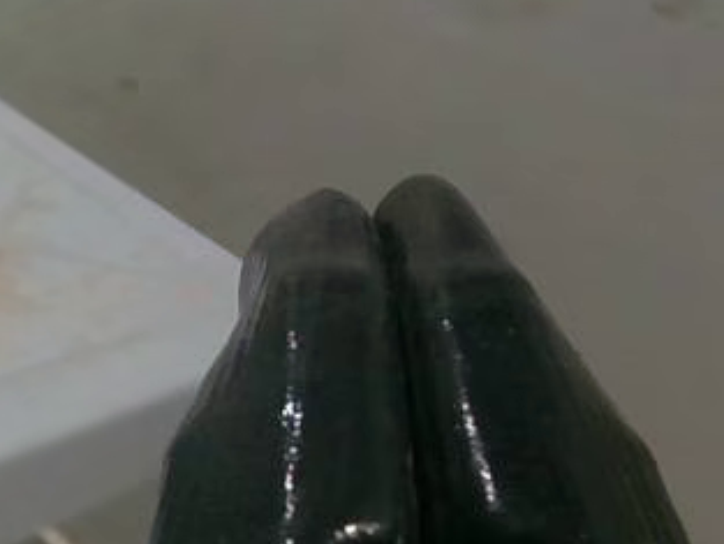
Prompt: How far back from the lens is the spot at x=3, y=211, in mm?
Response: ~442 mm

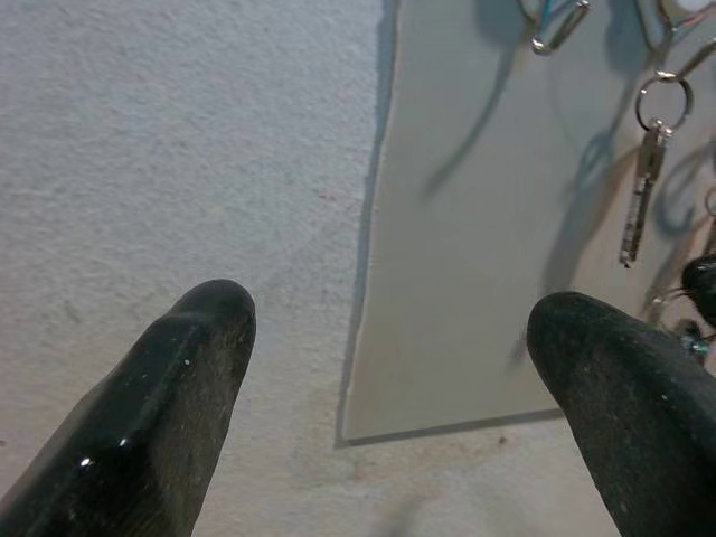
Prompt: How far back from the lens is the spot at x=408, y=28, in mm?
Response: ~143 mm

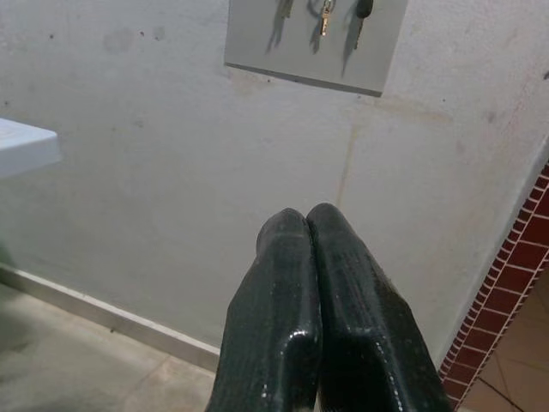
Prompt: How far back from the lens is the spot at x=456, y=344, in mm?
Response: ~714 mm

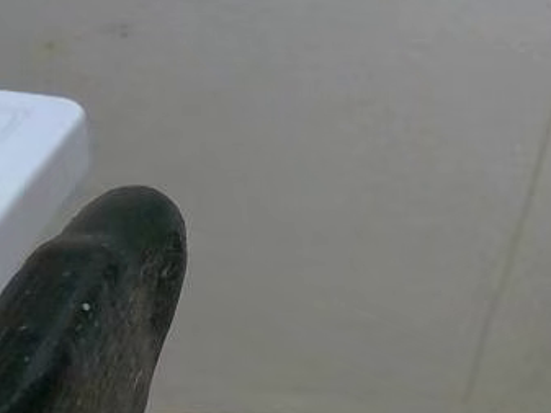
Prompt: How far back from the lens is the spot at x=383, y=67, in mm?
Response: ~685 mm

